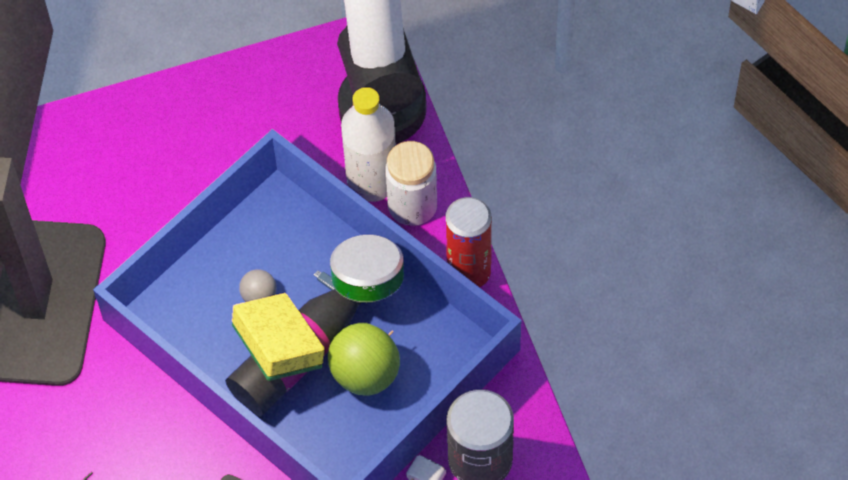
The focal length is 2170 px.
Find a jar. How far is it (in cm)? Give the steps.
Pixel: (411, 183)
Endpoints: (387, 184), (436, 182)
Apparent size = √((436 − 387)² + (184 − 182)²) = 49 px
Physical size ≈ 5.8 cm
Distance from the camera = focal length × physical size ÷ apparent size = 2170 × 5.8 ÷ 49 = 256.9 cm
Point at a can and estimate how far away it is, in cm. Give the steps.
Pixel: (469, 239)
Endpoints: (446, 242), (491, 242)
Apparent size = 491 − 446 = 45 px
Physical size ≈ 5.2 cm
Distance from the camera = focal length × physical size ÷ apparent size = 2170 × 5.2 ÷ 45 = 250.8 cm
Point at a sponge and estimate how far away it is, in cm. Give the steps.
Pixel: (277, 337)
Endpoints: (251, 353), (304, 319)
Apparent size = √((304 − 251)² + (353 − 319)²) = 63 px
Physical size ≈ 7.5 cm
Distance from the camera = focal length × physical size ÷ apparent size = 2170 × 7.5 ÷ 63 = 258.3 cm
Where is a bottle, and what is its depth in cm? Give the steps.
Pixel: (367, 145)
Endpoints: (343, 145), (394, 145)
Apparent size = 394 − 343 = 51 px
Physical size ≈ 6.1 cm
Distance from the camera = focal length × physical size ÷ apparent size = 2170 × 6.1 ÷ 51 = 259.5 cm
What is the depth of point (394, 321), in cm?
258.1
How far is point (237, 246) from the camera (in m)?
2.639
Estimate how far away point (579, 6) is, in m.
3.965
